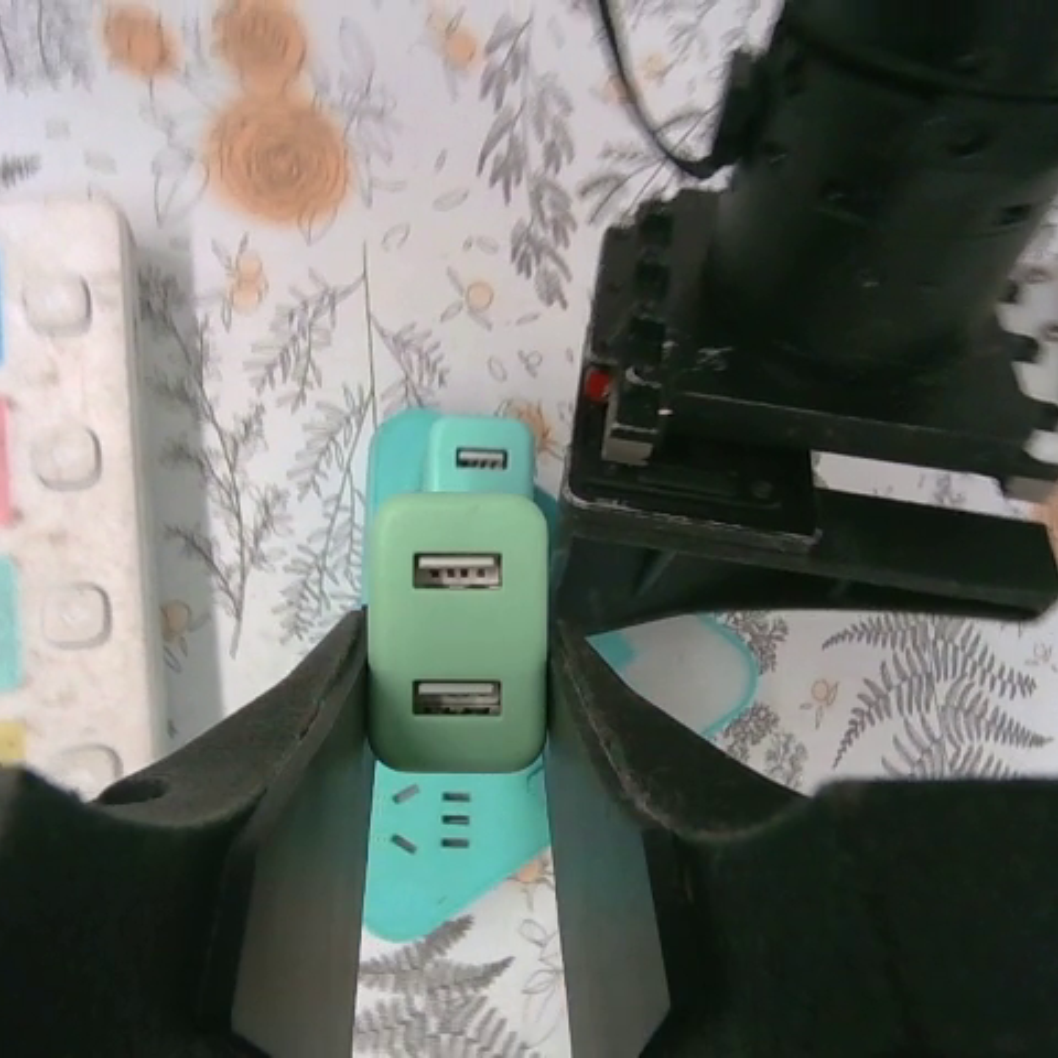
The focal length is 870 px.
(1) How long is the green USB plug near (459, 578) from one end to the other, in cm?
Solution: Around 3.9 centimeters
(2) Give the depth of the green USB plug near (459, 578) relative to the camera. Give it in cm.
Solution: Around 12.2 centimeters
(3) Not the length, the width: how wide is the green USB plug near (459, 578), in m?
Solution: Around 0.025 meters
